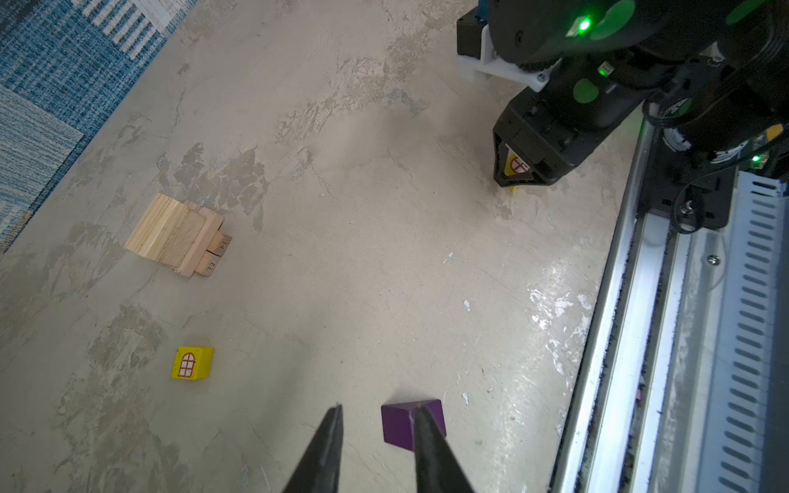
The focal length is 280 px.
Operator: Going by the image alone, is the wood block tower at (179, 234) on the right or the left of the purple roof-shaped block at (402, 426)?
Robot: left
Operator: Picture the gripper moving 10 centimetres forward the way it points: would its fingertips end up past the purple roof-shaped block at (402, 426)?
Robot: Yes
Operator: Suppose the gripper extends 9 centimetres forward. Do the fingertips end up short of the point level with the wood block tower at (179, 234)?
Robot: Yes
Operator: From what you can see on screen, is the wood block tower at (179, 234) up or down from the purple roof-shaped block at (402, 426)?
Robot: up
